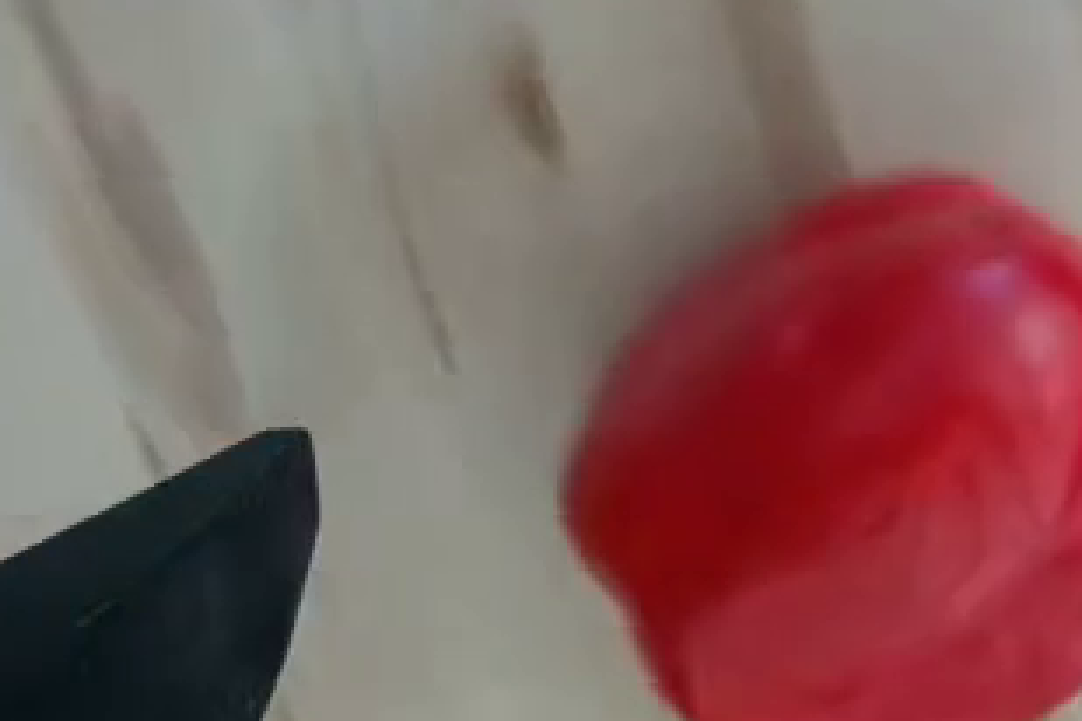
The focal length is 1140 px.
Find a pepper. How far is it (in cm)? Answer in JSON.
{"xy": [880, 477], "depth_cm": 15.7}
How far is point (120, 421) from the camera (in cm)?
19.9
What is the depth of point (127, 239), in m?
0.192
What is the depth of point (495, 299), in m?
0.199
